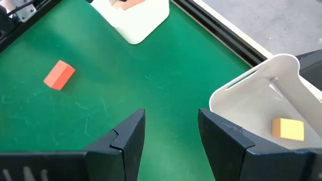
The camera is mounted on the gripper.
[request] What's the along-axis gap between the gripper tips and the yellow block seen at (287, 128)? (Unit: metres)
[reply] About 0.11 metres
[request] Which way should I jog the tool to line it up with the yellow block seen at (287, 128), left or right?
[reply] Right
